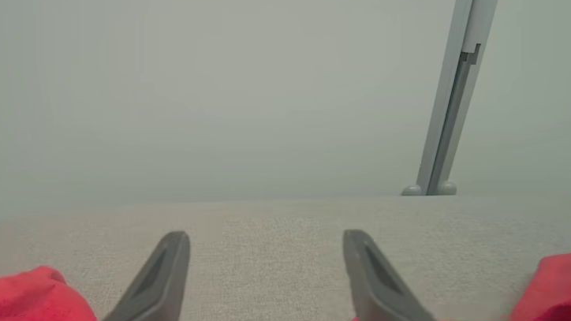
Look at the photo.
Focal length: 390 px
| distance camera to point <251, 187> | 74.2cm. |
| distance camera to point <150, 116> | 67.1cm. |
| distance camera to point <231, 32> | 64.4cm. |
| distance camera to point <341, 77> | 69.2cm. |
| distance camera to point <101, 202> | 70.6cm. |
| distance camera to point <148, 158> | 69.6cm. |
